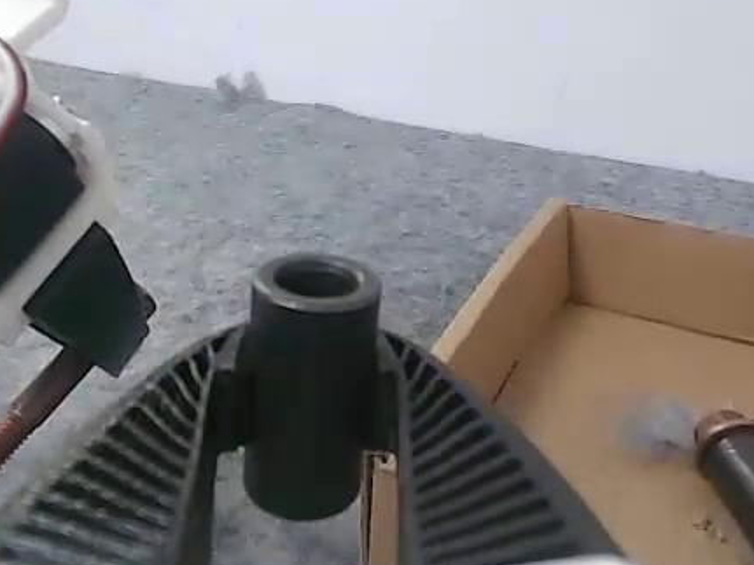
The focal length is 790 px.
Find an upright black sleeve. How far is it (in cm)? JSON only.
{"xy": [308, 404], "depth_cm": 10.8}
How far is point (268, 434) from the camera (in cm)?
11.2
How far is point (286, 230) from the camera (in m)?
0.346
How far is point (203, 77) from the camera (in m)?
0.546
